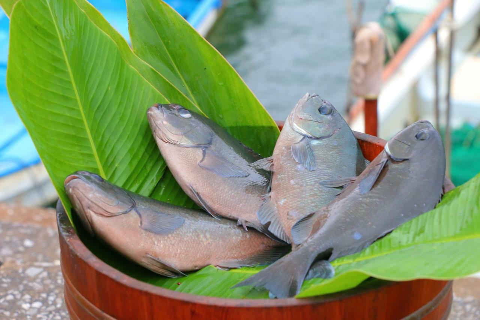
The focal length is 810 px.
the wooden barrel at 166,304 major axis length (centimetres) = 46.0
